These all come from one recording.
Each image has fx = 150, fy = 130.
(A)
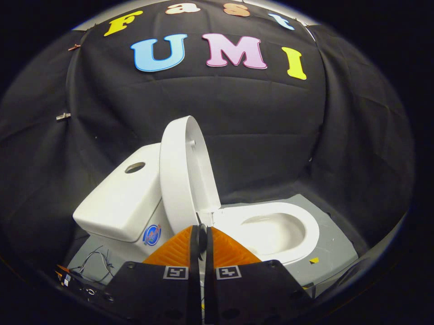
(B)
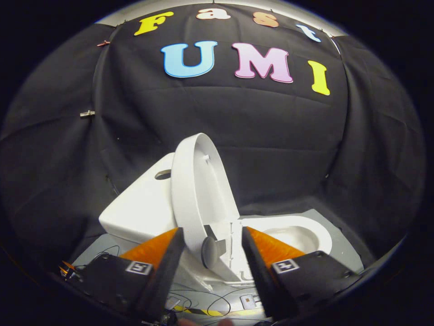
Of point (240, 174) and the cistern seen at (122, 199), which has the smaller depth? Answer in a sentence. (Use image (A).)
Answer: The cistern seen at (122, 199) is the nearer one.
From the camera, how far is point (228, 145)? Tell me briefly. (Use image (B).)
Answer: Estimated at 84.3 centimeters.
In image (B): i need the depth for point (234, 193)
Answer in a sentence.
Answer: I'd estimate 99.1 centimeters.
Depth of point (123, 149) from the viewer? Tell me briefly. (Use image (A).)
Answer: Depth: 80.1 centimeters.
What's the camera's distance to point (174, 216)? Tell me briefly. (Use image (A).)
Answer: Depth: 13.1 centimeters.
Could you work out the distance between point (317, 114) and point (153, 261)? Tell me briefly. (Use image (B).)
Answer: About 106.5 centimeters.
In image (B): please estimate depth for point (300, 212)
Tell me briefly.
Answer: Approximately 100.6 centimeters.
